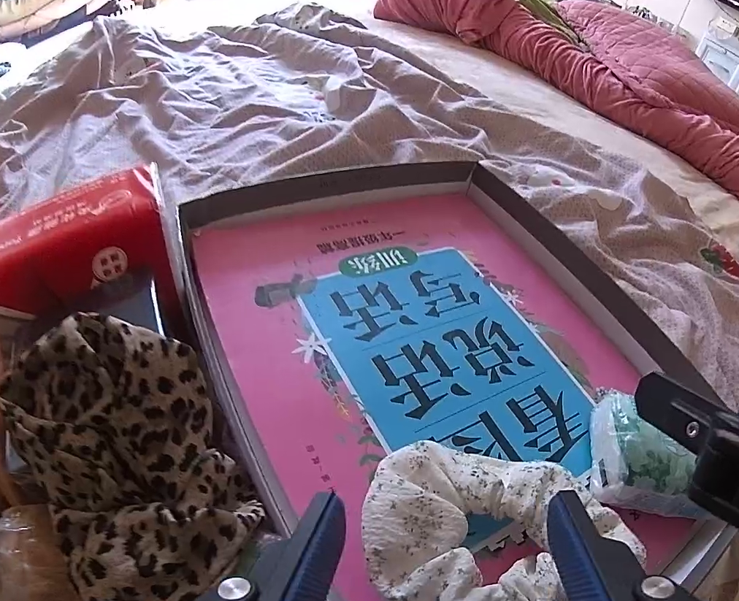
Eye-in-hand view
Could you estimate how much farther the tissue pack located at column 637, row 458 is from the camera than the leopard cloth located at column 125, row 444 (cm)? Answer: 4.8 centimeters
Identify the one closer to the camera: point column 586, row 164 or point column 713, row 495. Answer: point column 713, row 495
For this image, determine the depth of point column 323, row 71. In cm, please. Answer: 56.4 centimeters
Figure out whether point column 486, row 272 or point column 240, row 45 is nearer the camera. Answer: point column 486, row 272
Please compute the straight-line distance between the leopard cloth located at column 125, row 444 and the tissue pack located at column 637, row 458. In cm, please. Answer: 19.2 centimeters
